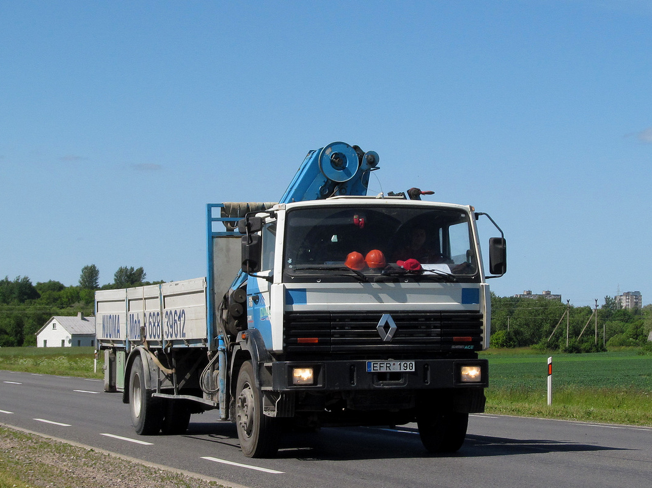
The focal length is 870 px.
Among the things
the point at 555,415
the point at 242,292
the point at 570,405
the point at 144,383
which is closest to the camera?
the point at 242,292

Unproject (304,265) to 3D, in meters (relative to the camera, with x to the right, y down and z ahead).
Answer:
(-0.23, 0.23, 9.16)

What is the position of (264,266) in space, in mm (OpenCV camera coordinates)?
(-682, 249, 9715)

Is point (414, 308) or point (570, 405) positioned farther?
point (570, 405)

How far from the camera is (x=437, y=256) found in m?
9.60

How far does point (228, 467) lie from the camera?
9162mm

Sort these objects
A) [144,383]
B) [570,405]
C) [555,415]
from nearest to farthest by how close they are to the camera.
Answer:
[144,383]
[555,415]
[570,405]

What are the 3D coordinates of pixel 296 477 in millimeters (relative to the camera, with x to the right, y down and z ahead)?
(-283, 2262, 8400)

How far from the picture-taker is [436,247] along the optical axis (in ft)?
31.6

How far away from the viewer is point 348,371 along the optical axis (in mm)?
8936

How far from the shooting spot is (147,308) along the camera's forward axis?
13687 mm

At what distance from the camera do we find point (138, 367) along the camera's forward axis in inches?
531

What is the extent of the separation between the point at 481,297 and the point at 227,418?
11.1 feet

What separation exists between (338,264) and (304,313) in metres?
0.68

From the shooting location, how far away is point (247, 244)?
31.3 feet

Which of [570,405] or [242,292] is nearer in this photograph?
[242,292]

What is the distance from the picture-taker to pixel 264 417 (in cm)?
945

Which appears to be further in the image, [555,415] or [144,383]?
[555,415]

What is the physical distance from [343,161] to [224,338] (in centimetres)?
284

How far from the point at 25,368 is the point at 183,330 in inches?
1649

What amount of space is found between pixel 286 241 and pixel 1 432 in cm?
633

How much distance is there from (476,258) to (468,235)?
0.97ft

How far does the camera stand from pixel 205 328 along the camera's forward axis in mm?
11305
